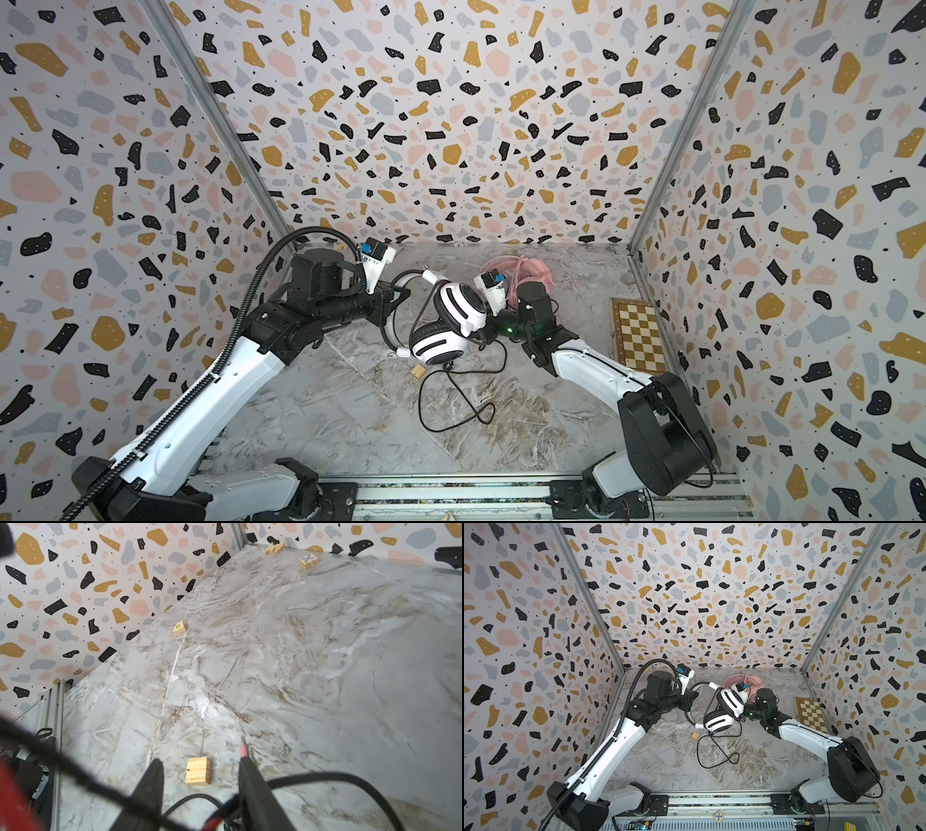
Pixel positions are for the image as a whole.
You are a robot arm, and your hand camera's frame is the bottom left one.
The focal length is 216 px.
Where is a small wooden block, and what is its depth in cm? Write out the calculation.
Pixel: (198, 771)
Edge pixels: (186, 770), (211, 771)
Span in pixels = sqrt((211 - 186)^2 + (771 - 770)^2) = 25 px
Physical span: about 3.5 cm
Distance = focal length * physical span / span in pixels = 216 * 3.5 / 25 = 30.2 cm
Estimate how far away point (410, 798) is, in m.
0.202
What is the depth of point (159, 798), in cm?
8.6
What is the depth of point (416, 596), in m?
0.331
